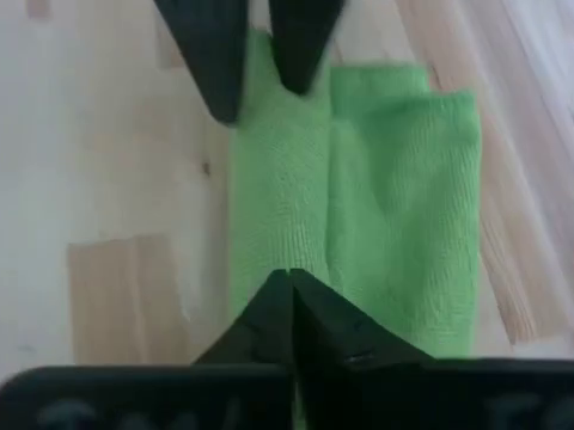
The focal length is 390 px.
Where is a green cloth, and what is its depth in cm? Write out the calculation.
Pixel: (355, 157)
Edges: (230, 171), (478, 220)
Span in the image = √((478 - 230)² + (220 - 171)²) = 253 px
True span ≈ 11.3 cm
Depth = focal length × true span / span in the image = 390 × 11.3 / 253 = 17.4 cm
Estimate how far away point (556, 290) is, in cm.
18.1
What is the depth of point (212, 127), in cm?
16.8
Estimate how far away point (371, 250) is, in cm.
16.3
